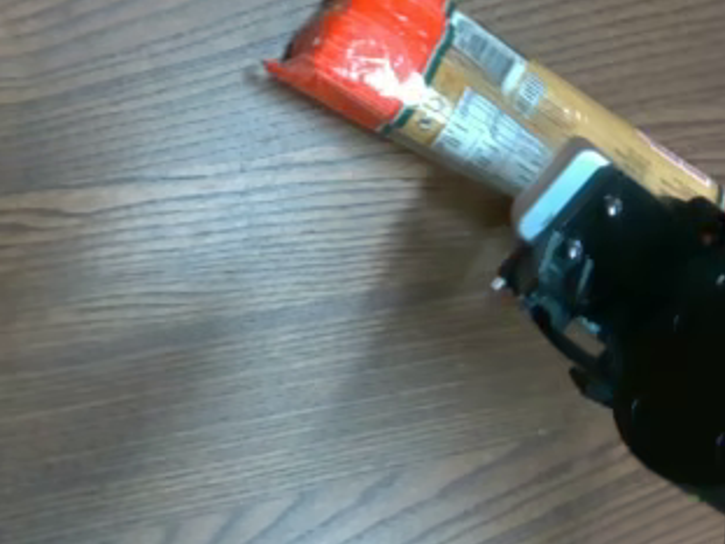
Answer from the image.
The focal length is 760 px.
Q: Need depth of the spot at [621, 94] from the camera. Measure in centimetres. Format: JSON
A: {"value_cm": 41.8}
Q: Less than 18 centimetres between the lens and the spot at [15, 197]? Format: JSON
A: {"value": false}
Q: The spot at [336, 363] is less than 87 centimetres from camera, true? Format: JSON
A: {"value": true}
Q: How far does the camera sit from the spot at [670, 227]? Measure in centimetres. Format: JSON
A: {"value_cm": 27.5}
